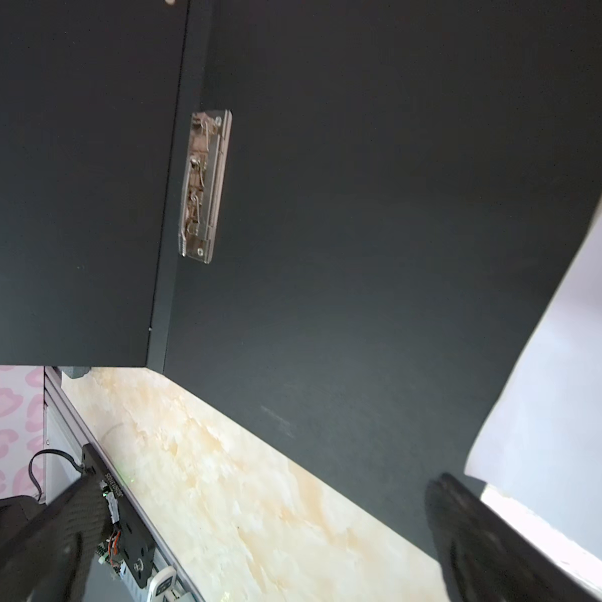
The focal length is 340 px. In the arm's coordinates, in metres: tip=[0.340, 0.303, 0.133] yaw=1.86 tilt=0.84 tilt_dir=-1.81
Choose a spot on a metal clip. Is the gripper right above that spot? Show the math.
Metal clip: pixel (203, 182)
Going straight down, the gripper lands at: (413, 386)
Offset right in the picture ~ -0.172 m
Offset up in the picture ~ 0.127 m
Picture right, in the arm's axes = (cos(yaw), sin(yaw)) = (cos(1.86), sin(1.86)) = (-0.285, 0.958)
Picture up, in the arm's axes = (-sin(yaw), cos(yaw)) = (-0.958, -0.285)
Move = offset right * picture right + offset up * picture up = -0.172 * (-0.285, 0.958) + 0.127 * (-0.958, -0.285) = (-0.073, -0.201) m
New position = tip + move = (0.340, 0.303) + (-0.073, -0.201) = (0.267, 0.102) m
Distance to move = sqrt((-0.073)**2 + (-0.201)**2) = 0.214 m
Lined up (within 0.02 m)? 0.214 >= 0.02, so no
